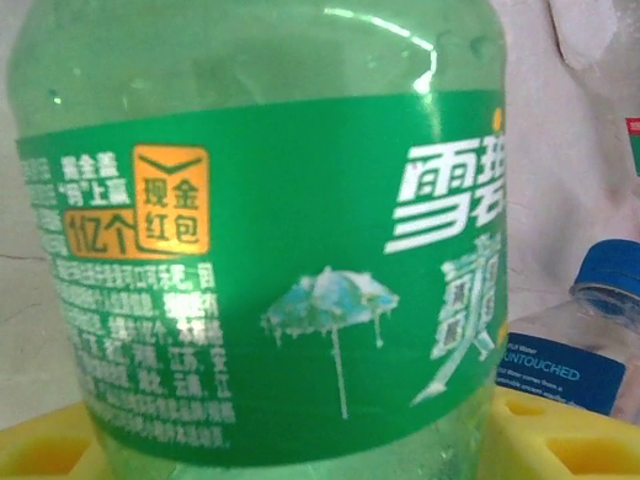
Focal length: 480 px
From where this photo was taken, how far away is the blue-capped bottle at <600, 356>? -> ~15.1 centimeters
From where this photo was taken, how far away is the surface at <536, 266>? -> ~20.3 centimeters
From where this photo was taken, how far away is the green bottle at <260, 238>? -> ~4.9 centimeters
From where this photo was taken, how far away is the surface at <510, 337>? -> ~17.2 centimeters
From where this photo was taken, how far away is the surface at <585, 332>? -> ~16.1 centimeters
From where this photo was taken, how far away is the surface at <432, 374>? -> ~5.8 centimeters
